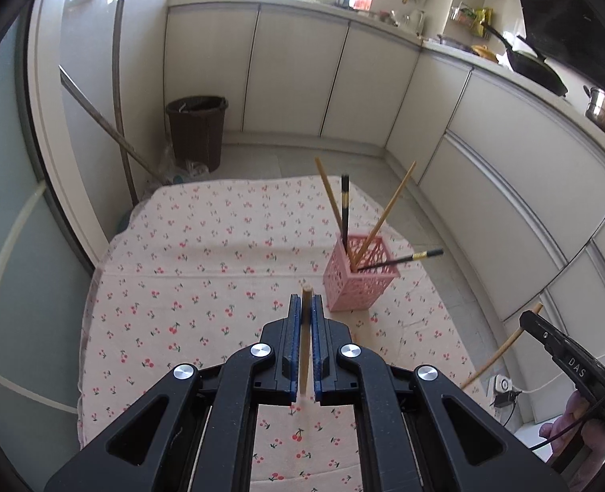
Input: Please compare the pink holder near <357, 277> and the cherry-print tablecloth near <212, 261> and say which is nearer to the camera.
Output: pink holder
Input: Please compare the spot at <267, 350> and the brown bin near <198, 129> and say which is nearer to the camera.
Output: spot at <267, 350>
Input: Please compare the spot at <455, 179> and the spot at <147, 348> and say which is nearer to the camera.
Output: spot at <147, 348>
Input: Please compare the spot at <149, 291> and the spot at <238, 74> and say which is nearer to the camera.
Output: spot at <149, 291>
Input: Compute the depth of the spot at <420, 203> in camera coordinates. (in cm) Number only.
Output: 109.7
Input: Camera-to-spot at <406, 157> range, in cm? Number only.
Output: 112.7
